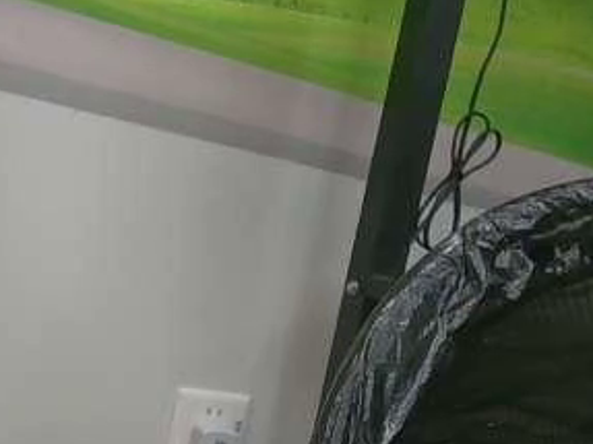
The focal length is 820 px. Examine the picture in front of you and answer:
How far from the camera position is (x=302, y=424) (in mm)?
909

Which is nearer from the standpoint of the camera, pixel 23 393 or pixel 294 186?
pixel 23 393

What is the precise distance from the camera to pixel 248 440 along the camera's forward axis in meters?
0.88

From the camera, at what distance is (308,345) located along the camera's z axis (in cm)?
90.5

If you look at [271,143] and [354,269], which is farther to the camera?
[271,143]

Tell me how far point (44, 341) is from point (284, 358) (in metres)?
0.26

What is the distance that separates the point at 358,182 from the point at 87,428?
1.295ft

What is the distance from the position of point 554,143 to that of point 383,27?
27.9 cm

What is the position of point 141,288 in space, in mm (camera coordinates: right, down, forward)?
(-156, 67, 816)

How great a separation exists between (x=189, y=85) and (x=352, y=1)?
20.7 cm

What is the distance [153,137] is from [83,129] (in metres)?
0.07

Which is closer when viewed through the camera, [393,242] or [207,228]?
[393,242]

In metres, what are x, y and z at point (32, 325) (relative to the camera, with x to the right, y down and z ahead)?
(-0.255, 0.100, 0.769)

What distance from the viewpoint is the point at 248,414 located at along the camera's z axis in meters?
0.88

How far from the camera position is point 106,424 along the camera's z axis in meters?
0.81

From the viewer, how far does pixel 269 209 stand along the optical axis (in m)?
0.87

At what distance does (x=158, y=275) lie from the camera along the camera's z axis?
82.3 centimetres

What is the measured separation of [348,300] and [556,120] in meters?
0.42

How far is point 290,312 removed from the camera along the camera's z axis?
0.89 meters

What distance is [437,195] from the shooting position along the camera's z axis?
79.2 cm

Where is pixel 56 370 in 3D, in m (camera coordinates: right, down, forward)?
(-0.236, 0.147, 0.782)
